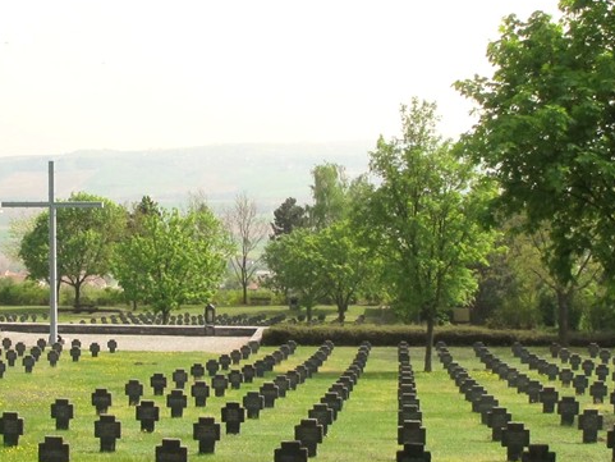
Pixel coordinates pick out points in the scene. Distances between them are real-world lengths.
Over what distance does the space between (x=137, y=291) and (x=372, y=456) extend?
1809 inches

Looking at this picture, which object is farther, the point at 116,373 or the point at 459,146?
the point at 116,373

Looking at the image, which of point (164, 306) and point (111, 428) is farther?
point (164, 306)

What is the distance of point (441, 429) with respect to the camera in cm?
2667

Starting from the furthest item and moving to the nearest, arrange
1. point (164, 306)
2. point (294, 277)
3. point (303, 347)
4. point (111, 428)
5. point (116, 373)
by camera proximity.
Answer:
point (294, 277)
point (164, 306)
point (303, 347)
point (116, 373)
point (111, 428)

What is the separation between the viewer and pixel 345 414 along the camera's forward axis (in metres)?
29.4

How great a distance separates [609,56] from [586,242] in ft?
8.85

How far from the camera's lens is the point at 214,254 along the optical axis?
70.9m

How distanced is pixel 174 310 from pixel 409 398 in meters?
53.2

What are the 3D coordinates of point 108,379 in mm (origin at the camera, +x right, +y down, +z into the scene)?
(-5922, 4404, 38082)

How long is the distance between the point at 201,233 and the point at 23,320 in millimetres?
11267

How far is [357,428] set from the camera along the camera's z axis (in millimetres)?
26577

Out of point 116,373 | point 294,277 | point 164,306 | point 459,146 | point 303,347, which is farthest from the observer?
point 294,277

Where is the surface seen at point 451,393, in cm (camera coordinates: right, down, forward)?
(381, 434, 3565)

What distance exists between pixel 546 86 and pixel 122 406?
1559 centimetres

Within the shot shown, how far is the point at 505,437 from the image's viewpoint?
22.0 m

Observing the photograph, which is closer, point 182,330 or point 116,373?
point 116,373

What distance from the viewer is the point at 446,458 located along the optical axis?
22.0 m

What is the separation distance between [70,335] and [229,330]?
292 inches

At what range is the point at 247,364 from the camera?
3924 centimetres

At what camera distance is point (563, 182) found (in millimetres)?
16870

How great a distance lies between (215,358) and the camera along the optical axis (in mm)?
43298

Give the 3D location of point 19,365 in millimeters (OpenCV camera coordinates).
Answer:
(-9740, 4571, 43155)
